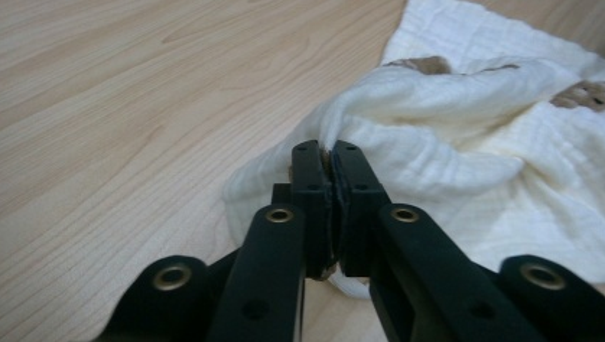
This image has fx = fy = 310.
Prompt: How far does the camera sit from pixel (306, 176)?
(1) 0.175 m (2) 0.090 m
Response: (2) 0.090 m

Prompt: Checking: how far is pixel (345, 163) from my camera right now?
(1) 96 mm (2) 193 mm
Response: (1) 96 mm

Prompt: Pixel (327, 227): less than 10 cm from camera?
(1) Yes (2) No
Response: (1) Yes

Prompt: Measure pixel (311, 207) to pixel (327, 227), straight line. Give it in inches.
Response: 0.3 in.

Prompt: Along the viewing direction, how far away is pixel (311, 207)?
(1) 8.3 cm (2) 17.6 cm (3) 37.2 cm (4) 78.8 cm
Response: (1) 8.3 cm

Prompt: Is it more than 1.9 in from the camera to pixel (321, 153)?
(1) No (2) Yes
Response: (2) Yes

